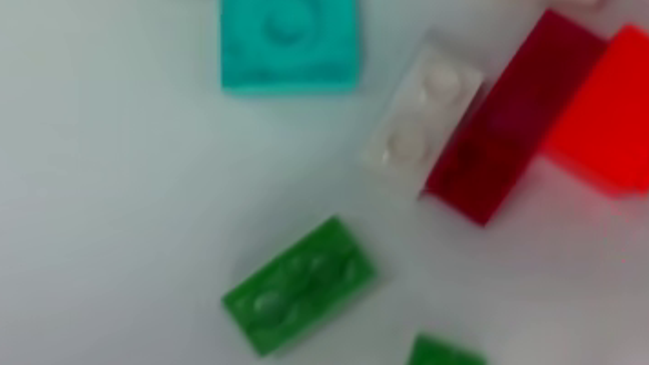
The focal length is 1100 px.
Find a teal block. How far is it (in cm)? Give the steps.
Position in the image: (292, 19)
Endpoints: (219, 18), (360, 18)
Size in the image = 360 − 219 = 141 px
Actual size ≈ 3.2 cm
Distance from the camera = focal length × actual size / size in the image = 1100 × 3.2 / 141 = 25.0 cm
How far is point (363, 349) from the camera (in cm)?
24.6
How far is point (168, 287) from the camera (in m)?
0.255
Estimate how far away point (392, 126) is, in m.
0.250
